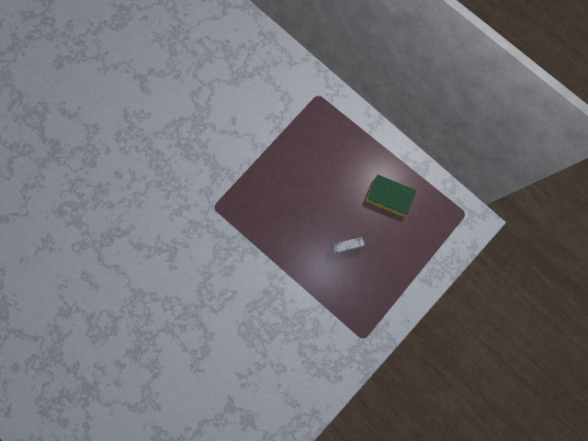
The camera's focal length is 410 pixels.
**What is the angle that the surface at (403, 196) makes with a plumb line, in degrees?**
90

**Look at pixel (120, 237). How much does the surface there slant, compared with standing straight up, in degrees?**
90

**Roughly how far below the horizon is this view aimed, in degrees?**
80

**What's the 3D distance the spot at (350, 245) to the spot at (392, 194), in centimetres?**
16.8

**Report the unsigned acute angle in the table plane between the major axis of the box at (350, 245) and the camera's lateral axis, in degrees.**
14

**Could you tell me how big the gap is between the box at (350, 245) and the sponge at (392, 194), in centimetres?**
9.4

